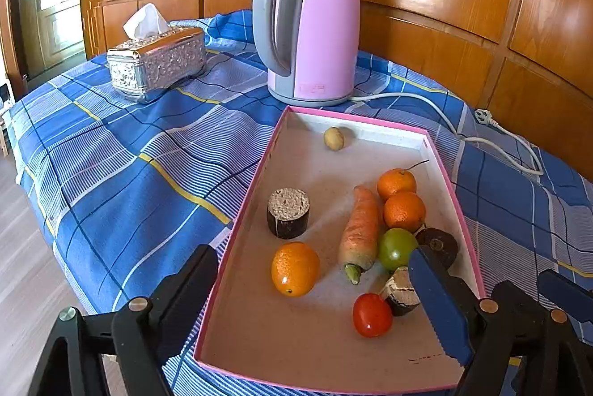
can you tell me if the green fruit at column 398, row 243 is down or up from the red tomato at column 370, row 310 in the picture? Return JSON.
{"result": "up"}

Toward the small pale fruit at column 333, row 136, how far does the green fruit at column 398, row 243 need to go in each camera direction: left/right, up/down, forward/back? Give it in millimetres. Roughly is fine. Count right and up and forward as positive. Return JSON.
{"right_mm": -38, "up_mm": 91, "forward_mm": 121}

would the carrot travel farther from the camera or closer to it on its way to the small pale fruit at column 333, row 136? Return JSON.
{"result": "farther"}

